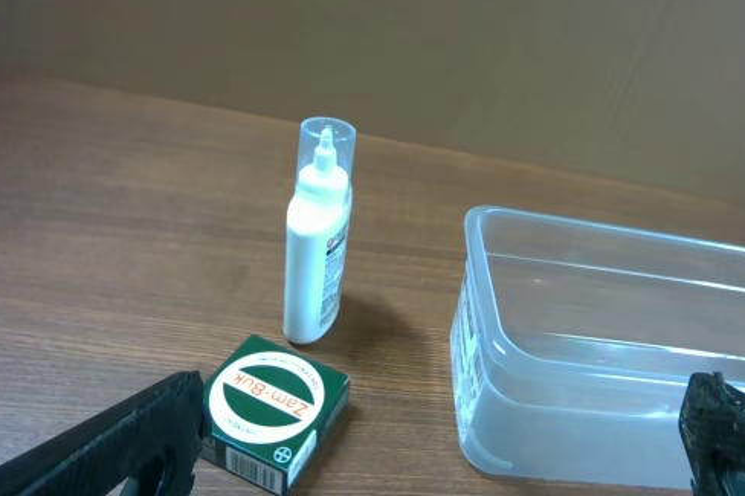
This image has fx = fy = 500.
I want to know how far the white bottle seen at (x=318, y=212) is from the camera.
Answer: 26.6 centimeters
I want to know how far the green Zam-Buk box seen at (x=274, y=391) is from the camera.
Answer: 25.2 centimeters
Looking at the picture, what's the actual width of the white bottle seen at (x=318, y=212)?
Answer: 3.4 centimeters
